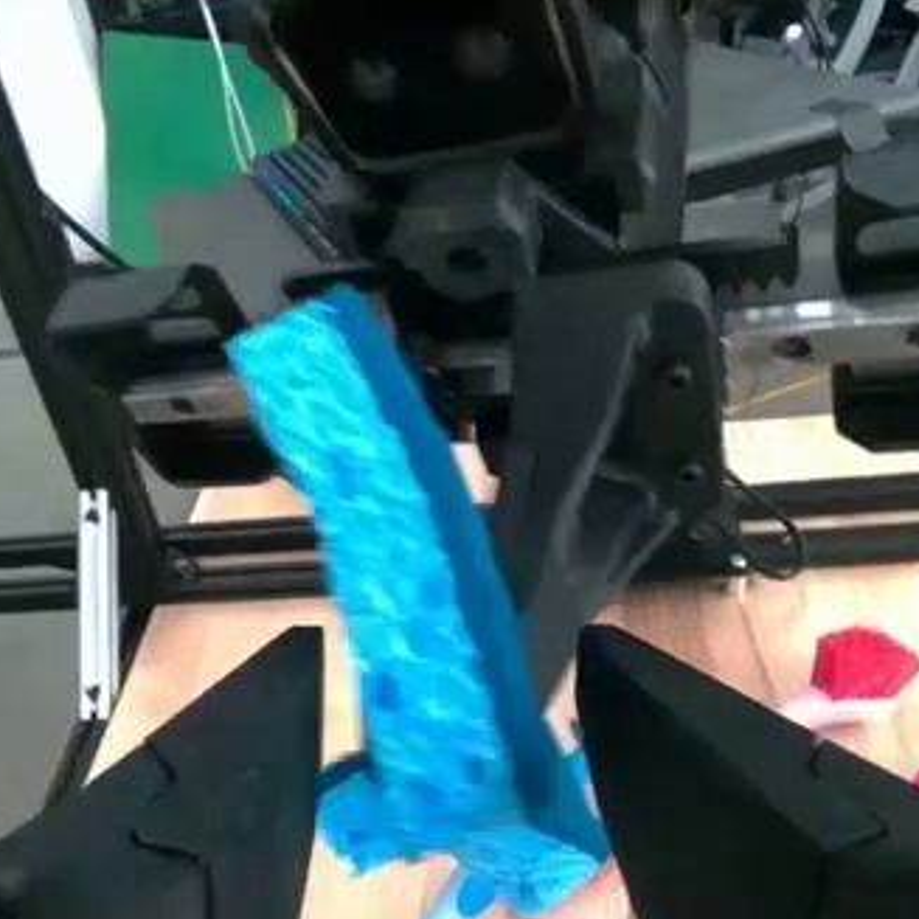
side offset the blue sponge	Left by 0.2 centimeters
